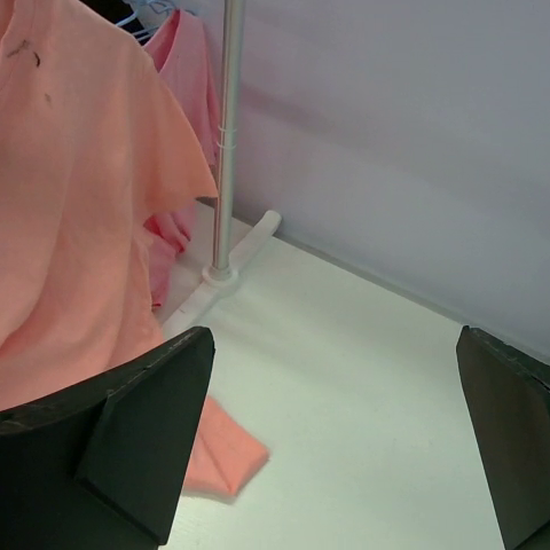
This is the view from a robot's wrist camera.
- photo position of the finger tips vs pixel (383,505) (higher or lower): Higher.
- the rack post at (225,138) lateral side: Left.
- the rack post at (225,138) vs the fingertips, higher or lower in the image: Higher.
